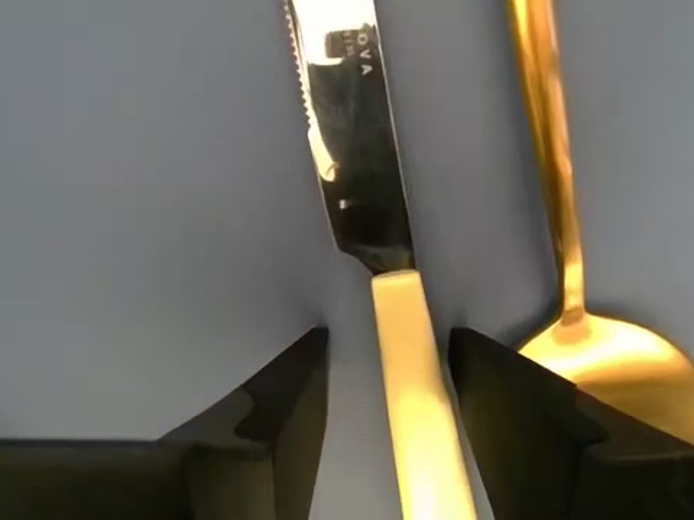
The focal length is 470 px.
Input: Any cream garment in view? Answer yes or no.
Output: no
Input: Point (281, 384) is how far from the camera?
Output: approx. 7.5 cm
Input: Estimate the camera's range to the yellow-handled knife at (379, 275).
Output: approx. 10.7 cm
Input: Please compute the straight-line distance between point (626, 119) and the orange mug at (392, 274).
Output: There isn't an orange mug in this view.
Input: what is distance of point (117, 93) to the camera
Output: approx. 9.7 cm
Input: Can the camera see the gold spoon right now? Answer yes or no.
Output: yes
